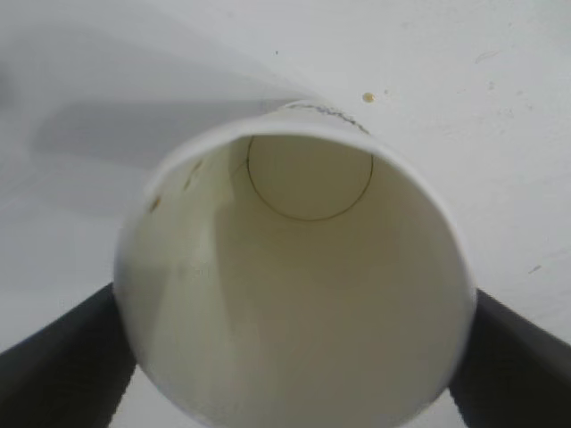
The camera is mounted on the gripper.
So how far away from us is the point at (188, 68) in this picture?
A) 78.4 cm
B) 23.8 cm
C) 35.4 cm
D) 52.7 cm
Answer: B
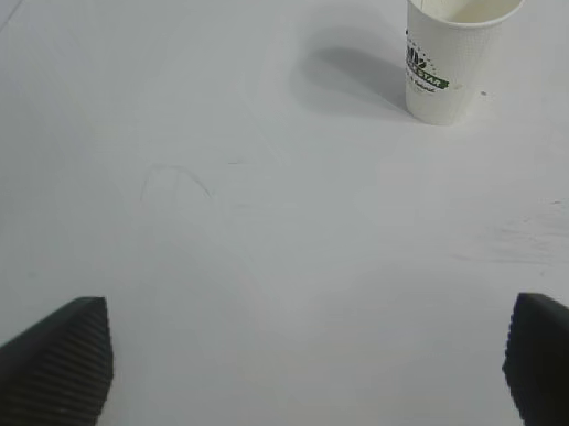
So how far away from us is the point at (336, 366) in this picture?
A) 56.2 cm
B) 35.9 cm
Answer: B
